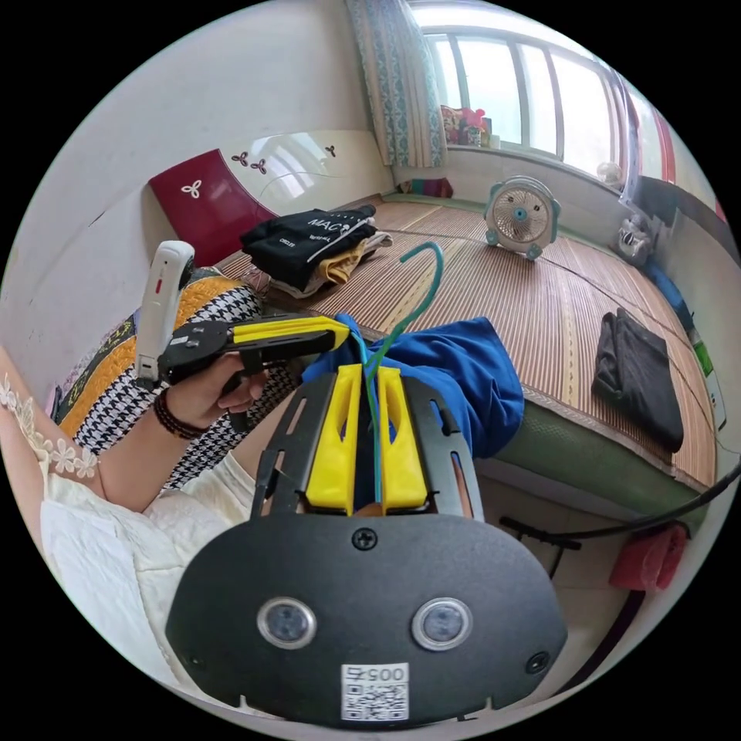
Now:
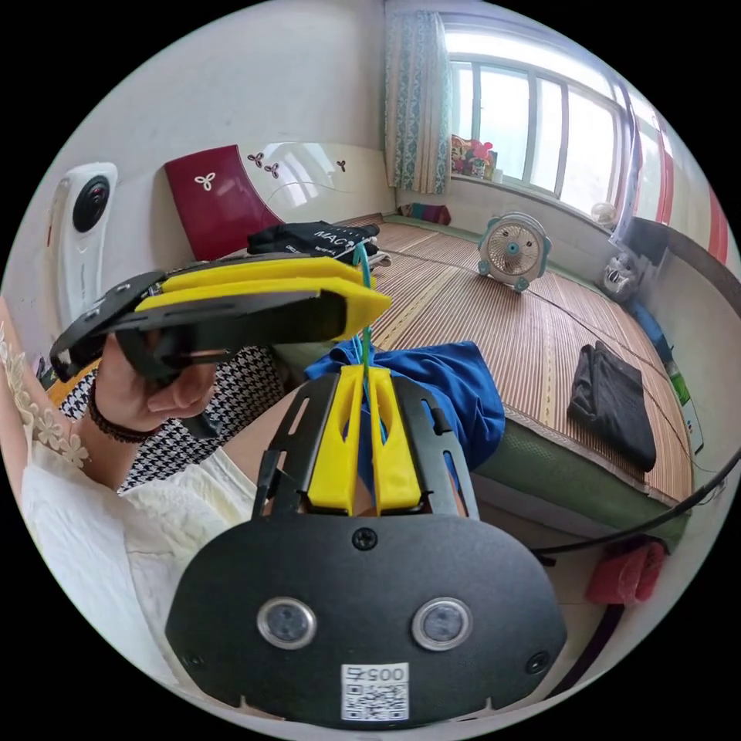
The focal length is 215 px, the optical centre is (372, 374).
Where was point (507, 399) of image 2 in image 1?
[526, 378]
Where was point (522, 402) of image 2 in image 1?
[542, 380]
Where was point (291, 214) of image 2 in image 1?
[287, 207]
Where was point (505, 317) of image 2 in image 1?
[519, 288]
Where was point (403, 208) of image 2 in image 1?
[402, 185]
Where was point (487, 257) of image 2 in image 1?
[494, 226]
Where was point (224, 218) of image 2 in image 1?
[217, 222]
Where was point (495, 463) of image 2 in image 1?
[515, 448]
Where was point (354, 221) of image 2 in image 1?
[352, 204]
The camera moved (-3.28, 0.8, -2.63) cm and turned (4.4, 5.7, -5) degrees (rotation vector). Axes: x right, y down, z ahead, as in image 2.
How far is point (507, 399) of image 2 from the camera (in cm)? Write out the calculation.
Same point in image 1: (526, 378)
Lens distortion: too large to triangulate
Depth by eye ≈ 45.3 cm
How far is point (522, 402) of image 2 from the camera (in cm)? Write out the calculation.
Same point in image 1: (542, 380)
Lens distortion: too large to triangulate
Depth by eye ≈ 44.5 cm
